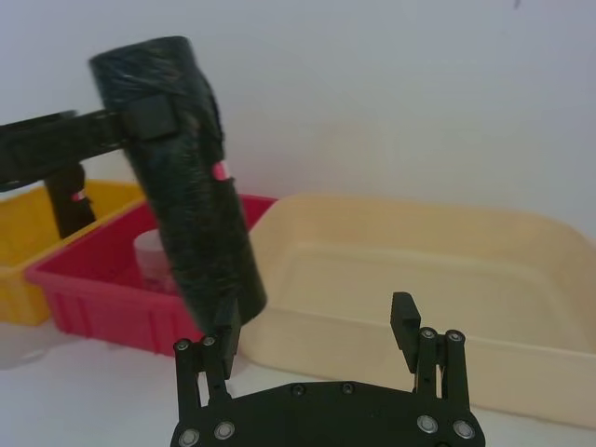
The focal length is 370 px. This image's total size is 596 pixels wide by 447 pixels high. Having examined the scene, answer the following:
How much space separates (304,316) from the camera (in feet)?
0.87

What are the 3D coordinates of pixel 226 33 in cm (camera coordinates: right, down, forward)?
(-9.3, -24.2, 46.3)

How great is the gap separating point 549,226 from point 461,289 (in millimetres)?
128

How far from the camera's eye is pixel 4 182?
0.500 feet

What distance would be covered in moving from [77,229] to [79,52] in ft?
0.86

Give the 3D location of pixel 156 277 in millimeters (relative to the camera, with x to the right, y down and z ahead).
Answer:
(-137, 51, 350)

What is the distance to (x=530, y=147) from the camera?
1.436 ft

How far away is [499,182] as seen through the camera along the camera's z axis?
46.3 cm

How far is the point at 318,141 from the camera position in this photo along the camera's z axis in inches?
19.69

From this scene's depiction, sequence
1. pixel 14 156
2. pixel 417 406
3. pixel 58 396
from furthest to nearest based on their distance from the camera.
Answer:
1. pixel 58 396
2. pixel 14 156
3. pixel 417 406

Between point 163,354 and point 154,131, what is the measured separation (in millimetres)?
233

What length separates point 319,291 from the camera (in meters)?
0.42

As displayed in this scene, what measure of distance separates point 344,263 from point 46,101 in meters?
0.53

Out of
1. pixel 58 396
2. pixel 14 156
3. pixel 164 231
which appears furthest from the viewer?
pixel 58 396

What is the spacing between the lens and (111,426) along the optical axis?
0.897 feet

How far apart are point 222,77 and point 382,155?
240 mm

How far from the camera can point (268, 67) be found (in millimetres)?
471

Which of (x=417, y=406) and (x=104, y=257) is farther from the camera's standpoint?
(x=104, y=257)

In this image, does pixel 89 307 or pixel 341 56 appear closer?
pixel 89 307

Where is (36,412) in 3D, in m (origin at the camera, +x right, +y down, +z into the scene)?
(-0.204, 0.147, 0.282)

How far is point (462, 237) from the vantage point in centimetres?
46.0

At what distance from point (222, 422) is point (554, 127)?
1.576ft

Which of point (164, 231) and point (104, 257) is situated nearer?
point (164, 231)
